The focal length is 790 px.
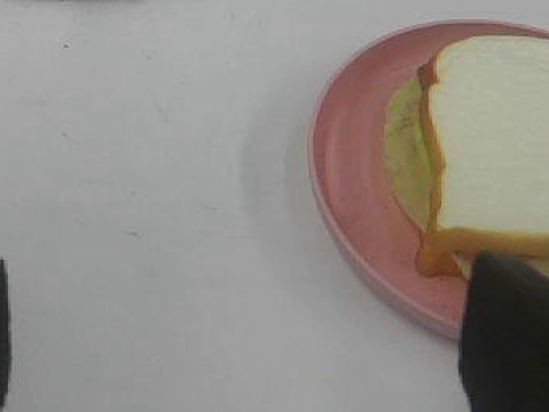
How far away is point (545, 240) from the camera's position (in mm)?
374

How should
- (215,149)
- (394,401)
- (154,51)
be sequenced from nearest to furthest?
(394,401) < (215,149) < (154,51)

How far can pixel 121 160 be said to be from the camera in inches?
17.71

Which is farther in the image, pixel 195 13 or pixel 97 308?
pixel 195 13

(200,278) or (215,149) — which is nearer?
(200,278)

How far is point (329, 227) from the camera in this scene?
40.5cm

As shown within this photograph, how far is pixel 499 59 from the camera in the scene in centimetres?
43.1

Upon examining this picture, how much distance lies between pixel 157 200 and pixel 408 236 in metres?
0.136

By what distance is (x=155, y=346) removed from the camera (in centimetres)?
38.7

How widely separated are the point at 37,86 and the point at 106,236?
0.124m

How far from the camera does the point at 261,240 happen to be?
423 mm

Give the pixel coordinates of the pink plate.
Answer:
(352, 175)

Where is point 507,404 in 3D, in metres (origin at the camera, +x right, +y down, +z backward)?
(0.030, 0.026, -0.111)

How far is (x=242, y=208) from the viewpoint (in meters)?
0.434

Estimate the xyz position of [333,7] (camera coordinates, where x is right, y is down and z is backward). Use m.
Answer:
(0.041, -0.136, -0.534)

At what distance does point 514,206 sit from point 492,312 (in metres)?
0.278

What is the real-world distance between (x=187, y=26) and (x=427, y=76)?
17.3 centimetres

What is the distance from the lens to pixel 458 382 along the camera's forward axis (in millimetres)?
383
